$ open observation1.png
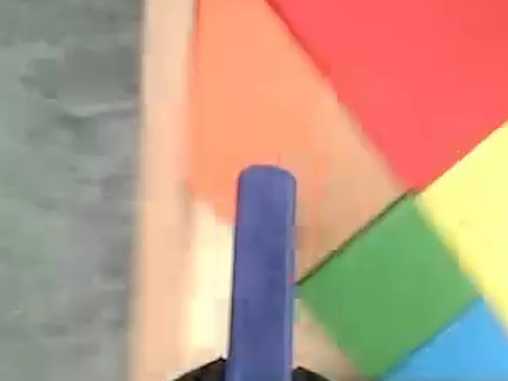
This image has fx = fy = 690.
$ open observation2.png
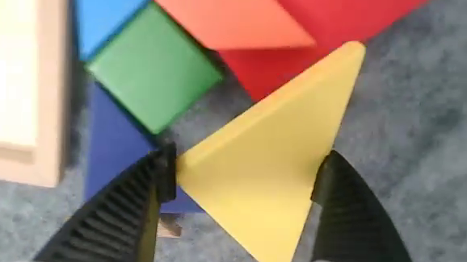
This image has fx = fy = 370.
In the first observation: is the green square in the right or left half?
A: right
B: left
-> A
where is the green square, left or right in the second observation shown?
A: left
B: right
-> A
